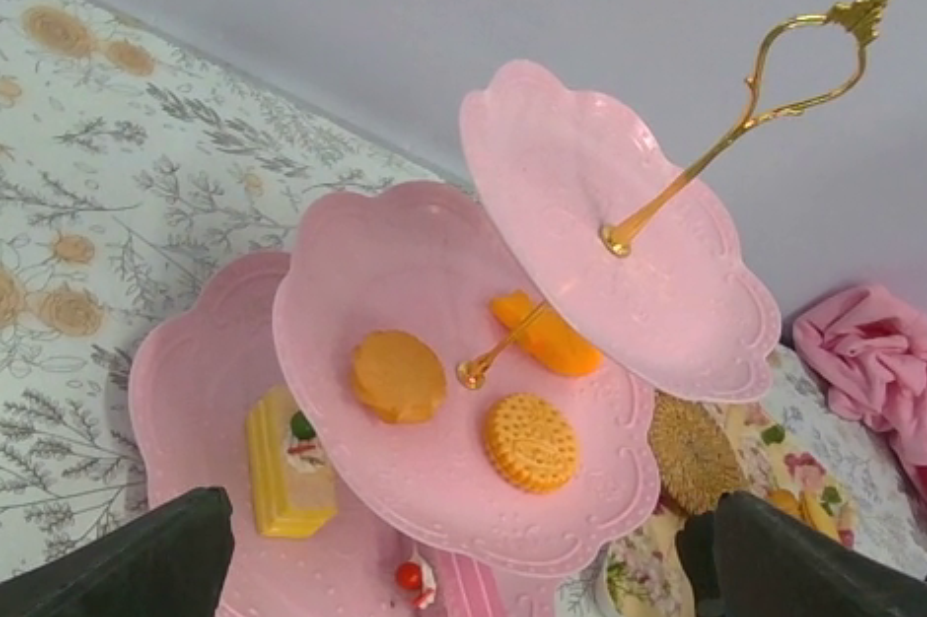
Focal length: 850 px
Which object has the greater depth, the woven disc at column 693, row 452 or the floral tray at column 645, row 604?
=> The woven disc, I'd say.
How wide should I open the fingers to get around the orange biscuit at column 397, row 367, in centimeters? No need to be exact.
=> Looks like 4 cm.
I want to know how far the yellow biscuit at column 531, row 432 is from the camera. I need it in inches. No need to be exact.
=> Depth: 15 in.
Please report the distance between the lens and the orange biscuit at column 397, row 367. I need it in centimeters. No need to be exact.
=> Approximately 35 cm.
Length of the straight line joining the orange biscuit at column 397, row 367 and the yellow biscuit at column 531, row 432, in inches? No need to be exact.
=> About 3 in.
